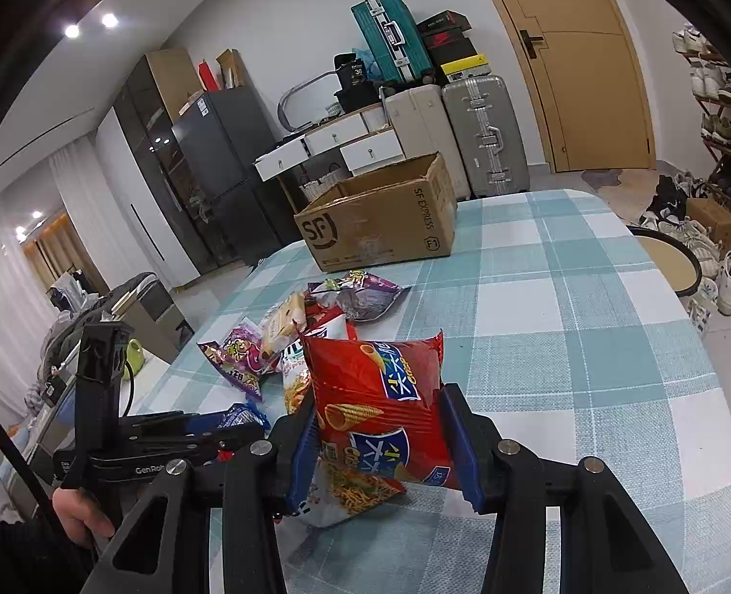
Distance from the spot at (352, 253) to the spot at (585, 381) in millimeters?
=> 360
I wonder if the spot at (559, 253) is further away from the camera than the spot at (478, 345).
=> Yes.
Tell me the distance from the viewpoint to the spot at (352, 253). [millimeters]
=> 454
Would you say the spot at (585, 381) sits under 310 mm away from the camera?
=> Yes.
